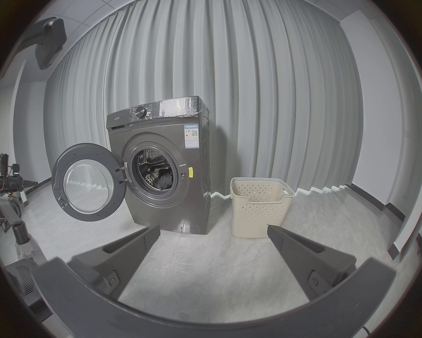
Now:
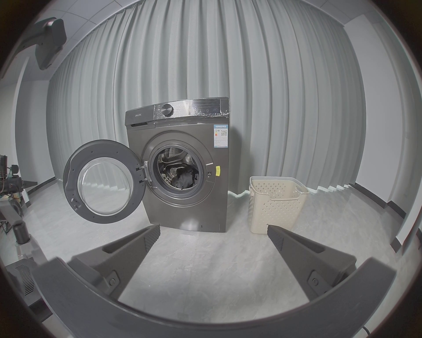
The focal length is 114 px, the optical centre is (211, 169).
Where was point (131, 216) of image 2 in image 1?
[115, 215]
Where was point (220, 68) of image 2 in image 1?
[204, 67]
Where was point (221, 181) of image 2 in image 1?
[195, 182]
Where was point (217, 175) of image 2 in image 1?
[191, 176]
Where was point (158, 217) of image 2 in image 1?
[141, 217]
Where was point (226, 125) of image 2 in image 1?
[196, 125]
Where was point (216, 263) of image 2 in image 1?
[192, 265]
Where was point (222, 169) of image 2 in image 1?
[195, 171]
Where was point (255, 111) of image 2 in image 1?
[242, 110]
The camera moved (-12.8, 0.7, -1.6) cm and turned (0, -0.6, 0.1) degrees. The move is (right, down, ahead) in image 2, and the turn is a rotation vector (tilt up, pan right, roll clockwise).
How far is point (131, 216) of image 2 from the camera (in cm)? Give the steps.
Match in image 1: (115, 215)
Lens distortion: too large to triangulate
Depth ≈ 86.8 cm
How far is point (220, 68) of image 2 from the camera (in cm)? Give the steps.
Match in image 1: (204, 67)
Lens distortion: too large to triangulate
Depth ≈ 79.7 cm
